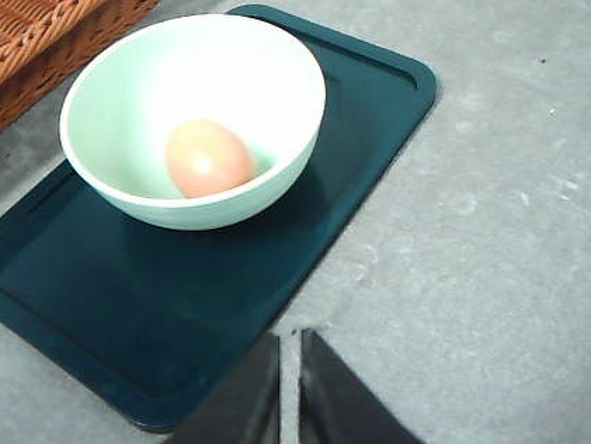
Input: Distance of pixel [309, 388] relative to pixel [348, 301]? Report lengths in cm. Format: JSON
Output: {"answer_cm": 22.0}
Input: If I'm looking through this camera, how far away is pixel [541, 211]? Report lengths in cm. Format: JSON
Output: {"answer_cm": 34.0}
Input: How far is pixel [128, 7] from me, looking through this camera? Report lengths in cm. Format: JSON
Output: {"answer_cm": 43.0}
